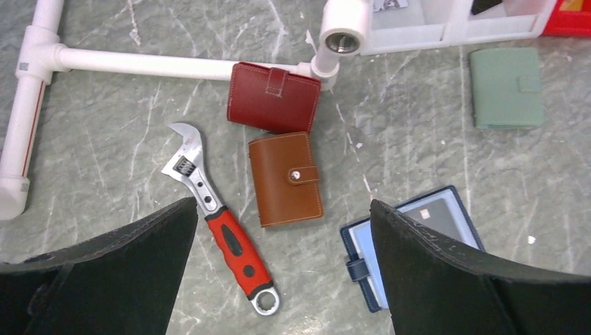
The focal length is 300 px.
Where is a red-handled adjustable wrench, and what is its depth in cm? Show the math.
Location: (219, 216)
Endpoints: (179, 149), (262, 315)
Span in the image = √((262 - 179)² + (315 - 149)²) = 186 px
Real span ≈ 21.8 cm
Distance = focal length × real span / span in the image = 300 × 21.8 / 186 = 35.2 cm
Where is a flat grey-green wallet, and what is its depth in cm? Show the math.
Location: (505, 87)
Endpoints: (503, 48), (510, 128)
Span in the image = √((510 - 503)² + (128 - 48)²) = 80 px
Real span ≈ 10.6 cm
Distance = focal length × real span / span in the image = 300 × 10.6 / 80 = 39.8 cm
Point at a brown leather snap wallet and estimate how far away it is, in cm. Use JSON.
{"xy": [286, 179], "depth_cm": 34.9}
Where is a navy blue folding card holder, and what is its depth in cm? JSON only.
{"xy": [361, 241], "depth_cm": 34.4}
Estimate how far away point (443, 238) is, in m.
0.096
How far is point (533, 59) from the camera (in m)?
0.380
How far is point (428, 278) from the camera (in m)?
0.085
